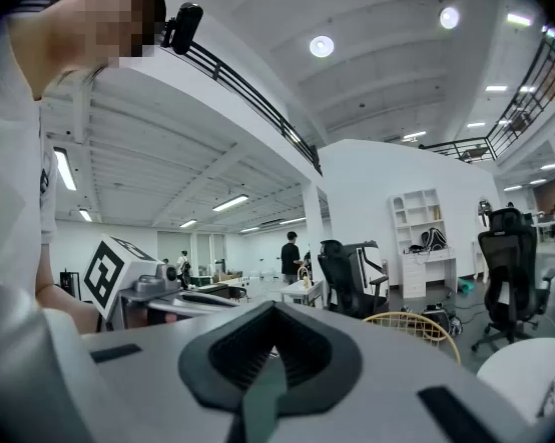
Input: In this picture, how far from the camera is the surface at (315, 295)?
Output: 84.7 in
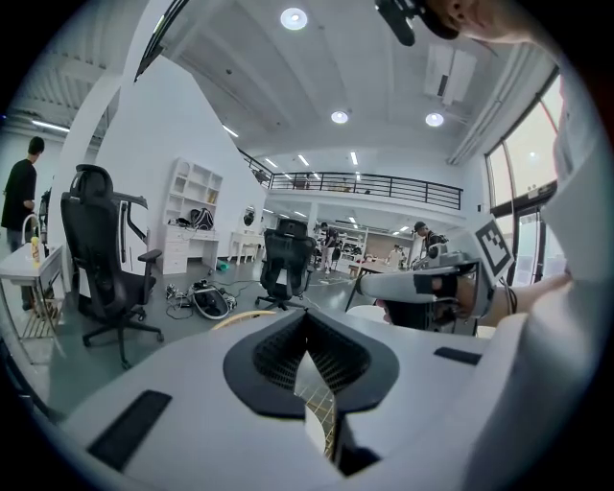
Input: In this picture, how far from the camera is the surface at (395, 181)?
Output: 177.1 in
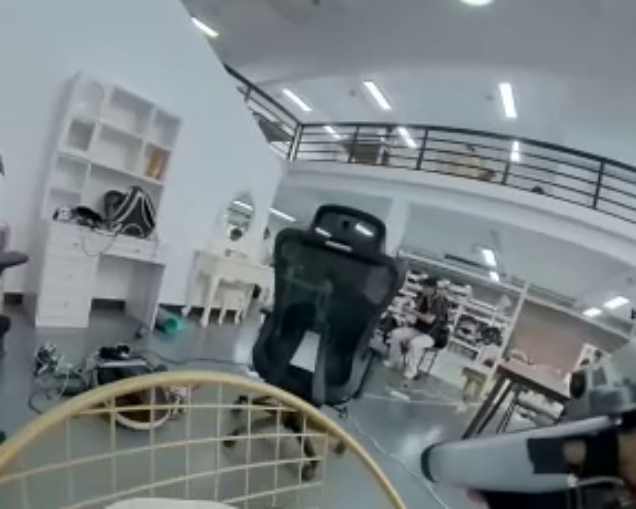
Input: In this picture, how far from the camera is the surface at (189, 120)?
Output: 120.6 in
